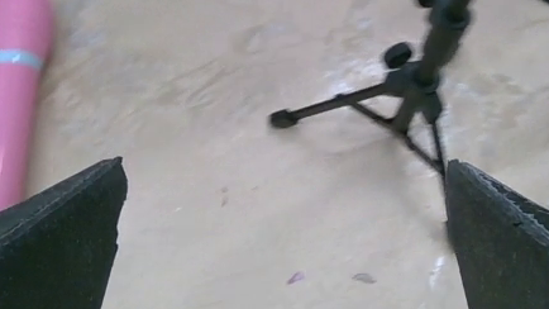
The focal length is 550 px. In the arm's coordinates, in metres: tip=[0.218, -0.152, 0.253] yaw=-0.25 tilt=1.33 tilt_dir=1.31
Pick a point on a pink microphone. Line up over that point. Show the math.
Pink microphone: pixel (20, 19)
Where the gripper would land: (291, 289)
Error right in the image ≈ -0.205 m
Error up in the image ≈ 0.184 m
Image right, in the arm's axes = (cos(yaw), sin(yaw)) = (cos(-0.25), sin(-0.25)) = (0.969, -0.247)
Image up, in the arm's axes = (-sin(yaw), cos(yaw)) = (0.247, 0.969)
Move = error right × image right + error up × image up = -0.205 × (0.969, -0.247) + 0.184 × (0.247, 0.969) = (-0.153, 0.229) m
New position = tip + move = (0.218, -0.152) + (-0.153, 0.229) = (0.065, 0.077) m
Length of the move = √((-0.153)² + 0.229²) = 0.275 m
Lined up before moving (within 0.02 m)? 0.275 ≥ 0.02, so no
